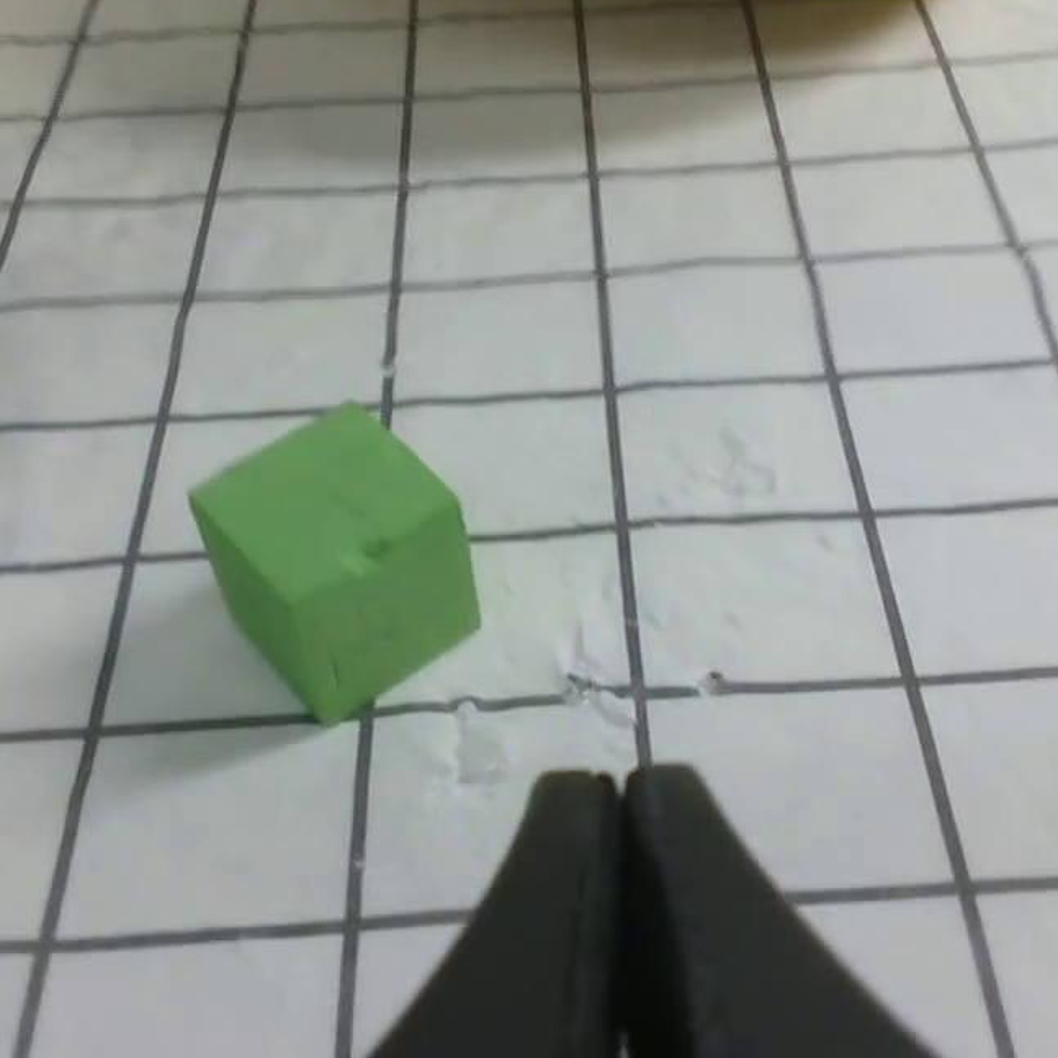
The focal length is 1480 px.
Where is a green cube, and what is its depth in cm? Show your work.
Location: (339, 556)
Opposite edges: (267, 445), (419, 667)
Size in the image = √((419 − 267)² + (667 − 445)²) = 269 px
Physical size ≈ 4.7 cm
Depth = focal length × physical size ÷ size in the image = 1480 × 4.7 ÷ 269 = 25.9 cm
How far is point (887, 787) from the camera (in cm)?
24.6
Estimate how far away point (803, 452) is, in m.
0.301
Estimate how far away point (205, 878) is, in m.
0.241
